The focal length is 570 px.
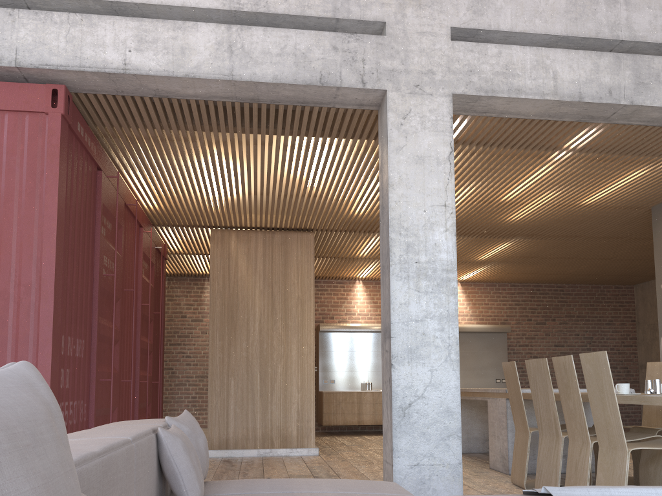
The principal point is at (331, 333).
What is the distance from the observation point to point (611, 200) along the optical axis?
710 centimetres

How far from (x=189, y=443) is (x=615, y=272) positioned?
37.6 ft

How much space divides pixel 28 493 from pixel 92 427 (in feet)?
15.9

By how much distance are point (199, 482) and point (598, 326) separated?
12.6m

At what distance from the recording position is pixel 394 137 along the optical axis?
4373 mm

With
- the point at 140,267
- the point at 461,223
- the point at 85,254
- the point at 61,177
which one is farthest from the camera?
the point at 461,223

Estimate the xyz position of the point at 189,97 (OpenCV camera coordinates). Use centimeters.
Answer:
(-113, -188, 451)

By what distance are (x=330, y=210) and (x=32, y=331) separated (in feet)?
14.6

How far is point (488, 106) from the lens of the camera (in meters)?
4.69

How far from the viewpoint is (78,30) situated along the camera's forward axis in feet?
13.6

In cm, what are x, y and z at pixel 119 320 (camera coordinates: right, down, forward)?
(-221, -14, 591)

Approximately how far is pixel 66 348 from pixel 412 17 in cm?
376

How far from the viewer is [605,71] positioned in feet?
15.3

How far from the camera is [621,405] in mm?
12862

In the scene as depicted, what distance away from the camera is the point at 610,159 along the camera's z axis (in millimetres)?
5844

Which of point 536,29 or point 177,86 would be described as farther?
point 536,29

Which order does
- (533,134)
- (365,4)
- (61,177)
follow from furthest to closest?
(533,134) > (365,4) > (61,177)

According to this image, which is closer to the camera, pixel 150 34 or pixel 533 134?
pixel 150 34

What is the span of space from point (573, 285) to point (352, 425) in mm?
6030

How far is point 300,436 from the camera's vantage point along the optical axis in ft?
26.0

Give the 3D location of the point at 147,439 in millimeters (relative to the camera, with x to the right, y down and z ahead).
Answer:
(-665, 384, 2050)

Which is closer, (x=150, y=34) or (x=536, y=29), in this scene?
(x=150, y=34)

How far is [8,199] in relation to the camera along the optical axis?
4.08 meters
